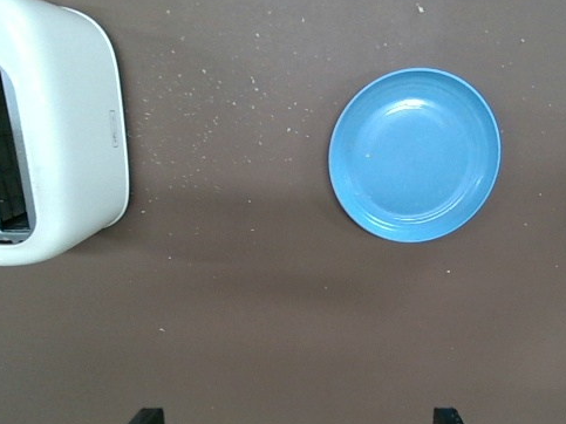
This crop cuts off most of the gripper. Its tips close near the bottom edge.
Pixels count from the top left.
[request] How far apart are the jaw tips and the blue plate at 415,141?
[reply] about 42.3 cm
